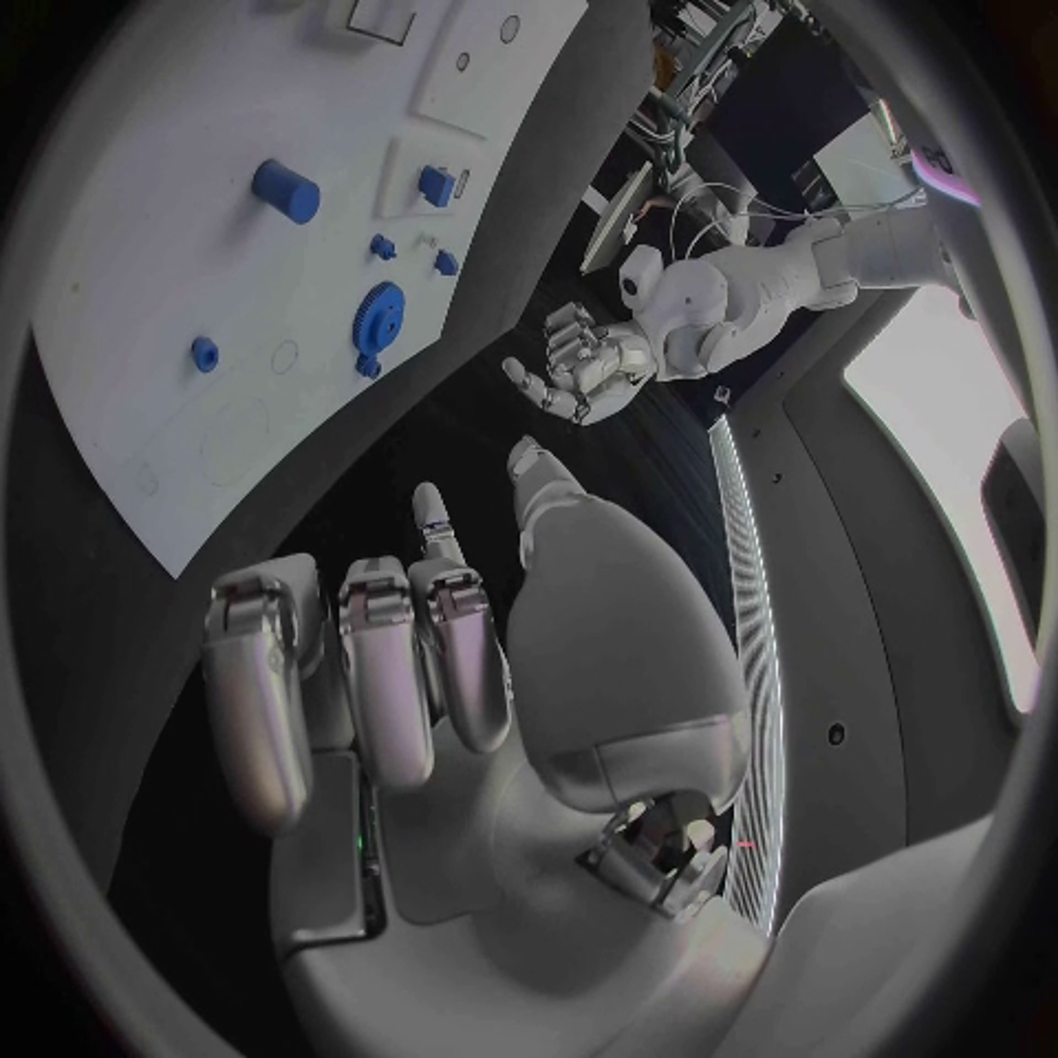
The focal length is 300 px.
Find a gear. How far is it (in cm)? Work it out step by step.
Position in the image: (378, 325)
Edge pixels: (361, 373), (391, 283)
Apparent size = √((391 - 361)² + (373 - 283)²) = 95 px
Physical size ≈ 7.6 cm
Depth = focal length × physical size / apparent size = 300 × 7.6 / 95 = 24.0 cm
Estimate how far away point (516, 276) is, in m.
0.510
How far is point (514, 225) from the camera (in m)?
0.360
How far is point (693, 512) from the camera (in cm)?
173.0
